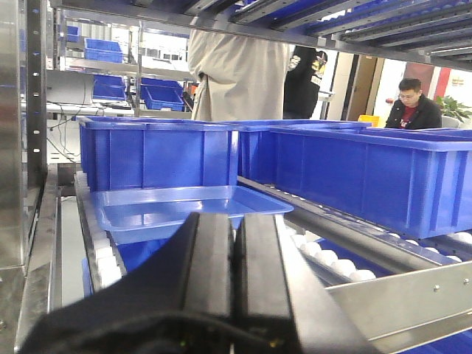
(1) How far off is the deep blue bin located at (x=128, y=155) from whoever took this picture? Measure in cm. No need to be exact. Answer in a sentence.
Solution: The camera sees the deep blue bin located at (x=128, y=155) at a depth of 75 centimeters.
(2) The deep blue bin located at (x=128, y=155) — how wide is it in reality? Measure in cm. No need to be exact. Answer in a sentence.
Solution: The span of the deep blue bin located at (x=128, y=155) from edge to edge is 14 centimeters.
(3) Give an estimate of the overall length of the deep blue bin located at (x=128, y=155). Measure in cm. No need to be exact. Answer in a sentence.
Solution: The span of the deep blue bin located at (x=128, y=155) along its longest direction is 33 centimeters.
